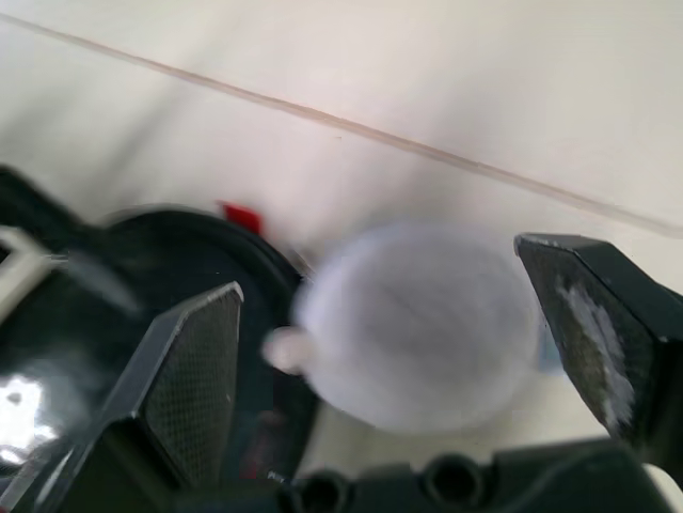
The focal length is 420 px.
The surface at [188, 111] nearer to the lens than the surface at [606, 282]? Nope
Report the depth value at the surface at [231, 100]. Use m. 0.26 m
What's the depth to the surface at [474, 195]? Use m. 0.22 m
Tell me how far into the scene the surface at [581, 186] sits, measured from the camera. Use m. 0.21 m
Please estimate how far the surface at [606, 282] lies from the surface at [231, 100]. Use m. 0.24 m
